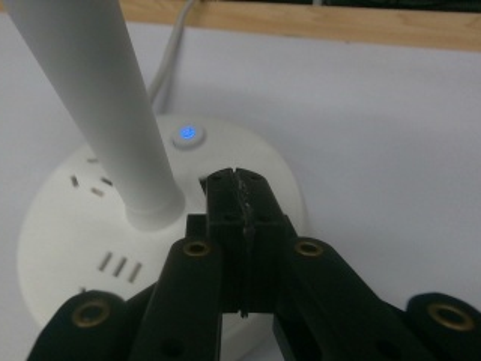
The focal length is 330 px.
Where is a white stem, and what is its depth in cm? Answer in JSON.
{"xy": [74, 32], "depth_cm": 6.8}
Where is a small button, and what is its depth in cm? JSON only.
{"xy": [187, 137], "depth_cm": 15.3}
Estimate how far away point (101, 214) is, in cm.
13.3
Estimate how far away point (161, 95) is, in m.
0.229
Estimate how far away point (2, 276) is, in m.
0.156
